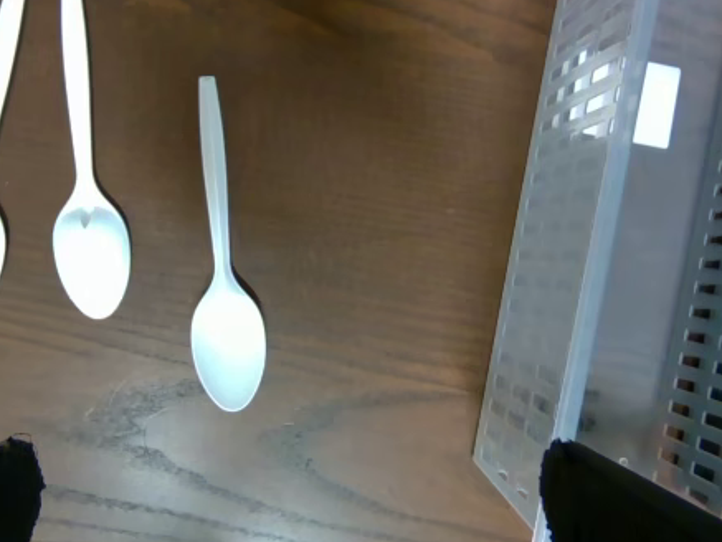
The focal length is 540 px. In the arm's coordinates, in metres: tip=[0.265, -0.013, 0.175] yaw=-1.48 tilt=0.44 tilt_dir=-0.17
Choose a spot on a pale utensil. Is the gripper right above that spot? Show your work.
Pale utensil: at (227, 337)
Where the gripper would land: (242, 333)
Offset right in the image ≈ -0.008 m
Offset up in the image ≈ -0.002 m
Image right, in the arm's axes = (cos(yaw), sin(yaw)) = (cos(-1.48), sin(-1.48)) = (0.091, -0.996)
Image up, in the arm's axes = (-sin(yaw), cos(yaw)) = (0.996, 0.091)
Move = offset right · image right + offset up · image up = -0.008 · (0.091, -0.996) + (-0.002) · (0.996, 0.091) = (-0.003, 0.008) m
Target = tip + move = (0.265, -0.013) + (-0.003, 0.008) = (0.262, -0.005) m
Distance to move = √((-0.003)² + 0.008²) = 0.009 m
Lined up (within 0.02 m)? 0.009 < 0.02, so yes
